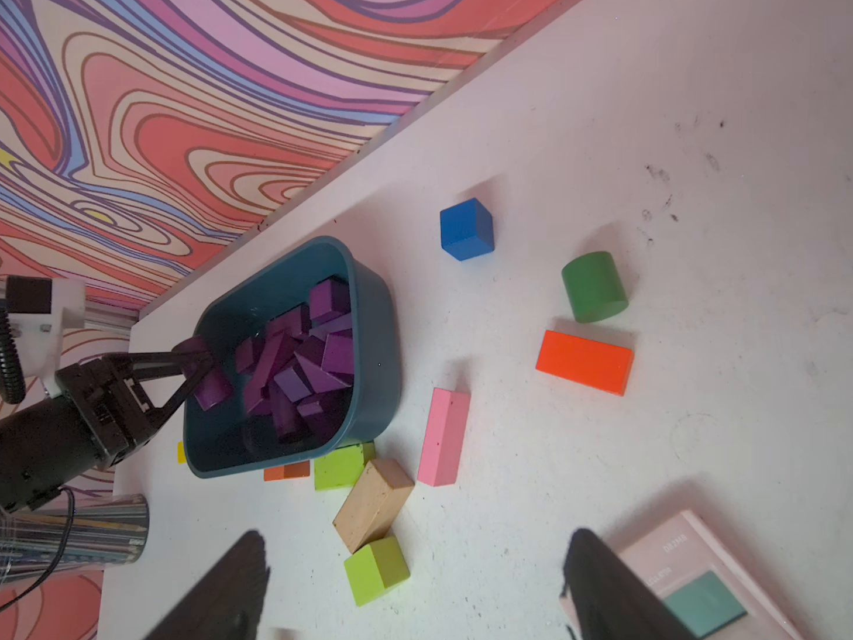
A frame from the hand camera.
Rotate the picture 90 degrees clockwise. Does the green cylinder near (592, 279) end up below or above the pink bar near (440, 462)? below
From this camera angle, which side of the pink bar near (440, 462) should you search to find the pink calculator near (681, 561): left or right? right
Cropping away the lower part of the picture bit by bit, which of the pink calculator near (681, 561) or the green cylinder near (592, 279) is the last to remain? the green cylinder
